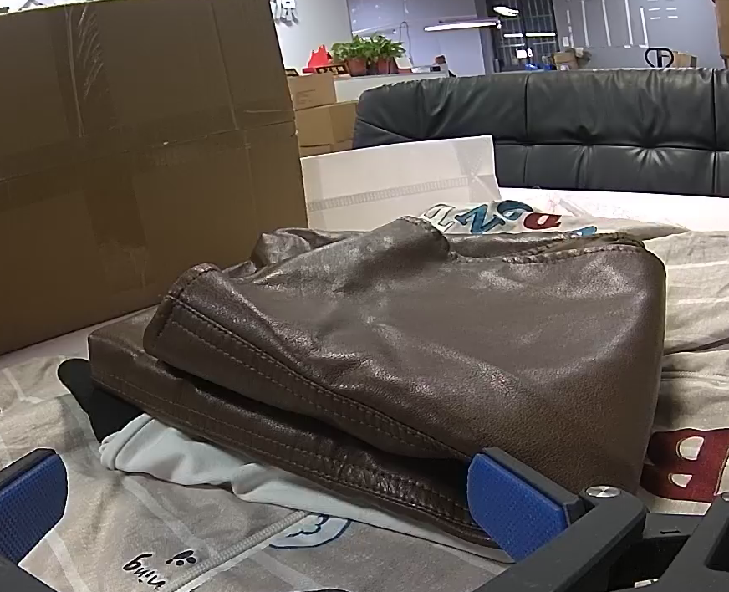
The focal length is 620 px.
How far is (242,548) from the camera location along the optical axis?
19.5 centimetres

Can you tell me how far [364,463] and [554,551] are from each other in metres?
0.128

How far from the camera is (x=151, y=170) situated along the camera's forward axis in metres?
0.483

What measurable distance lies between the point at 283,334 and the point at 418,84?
179.7 centimetres

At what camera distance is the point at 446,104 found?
179.2 centimetres

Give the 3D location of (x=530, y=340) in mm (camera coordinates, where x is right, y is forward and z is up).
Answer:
(57, 209, -15)

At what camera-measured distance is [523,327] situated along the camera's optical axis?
0.714 ft

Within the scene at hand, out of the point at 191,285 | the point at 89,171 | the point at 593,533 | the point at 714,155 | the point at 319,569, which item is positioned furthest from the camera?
the point at 714,155

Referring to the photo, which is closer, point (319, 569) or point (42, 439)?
point (319, 569)

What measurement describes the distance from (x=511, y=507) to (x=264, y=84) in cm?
49.9

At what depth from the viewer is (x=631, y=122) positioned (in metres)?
1.411

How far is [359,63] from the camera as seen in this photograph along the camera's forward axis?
3953 mm

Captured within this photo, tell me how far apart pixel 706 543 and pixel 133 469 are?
0.733ft

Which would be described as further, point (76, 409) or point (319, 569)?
point (76, 409)

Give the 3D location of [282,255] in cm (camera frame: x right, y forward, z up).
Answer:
(-3.7, 27.9, 1.8)

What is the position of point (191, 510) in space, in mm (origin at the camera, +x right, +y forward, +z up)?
(-63, 217, -80)

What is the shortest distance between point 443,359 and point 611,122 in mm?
1465

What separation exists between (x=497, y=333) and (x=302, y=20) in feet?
18.607

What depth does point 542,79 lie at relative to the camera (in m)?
1.561

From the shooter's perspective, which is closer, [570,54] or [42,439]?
[42,439]

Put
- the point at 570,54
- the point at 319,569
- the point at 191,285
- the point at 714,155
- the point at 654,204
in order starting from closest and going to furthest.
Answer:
the point at 319,569 → the point at 191,285 → the point at 654,204 → the point at 714,155 → the point at 570,54

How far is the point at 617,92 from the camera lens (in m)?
1.421

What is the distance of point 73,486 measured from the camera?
236 mm
